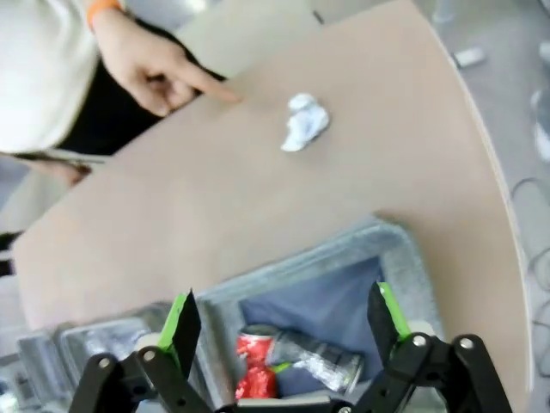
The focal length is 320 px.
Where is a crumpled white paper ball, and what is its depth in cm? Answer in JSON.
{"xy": [305, 120], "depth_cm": 37.1}
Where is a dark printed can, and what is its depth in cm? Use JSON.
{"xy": [320, 358], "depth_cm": 34.2}
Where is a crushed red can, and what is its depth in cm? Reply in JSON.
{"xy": [256, 356], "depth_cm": 36.5}
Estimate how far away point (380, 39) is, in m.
0.346
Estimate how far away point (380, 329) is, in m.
0.119
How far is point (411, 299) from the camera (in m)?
0.277
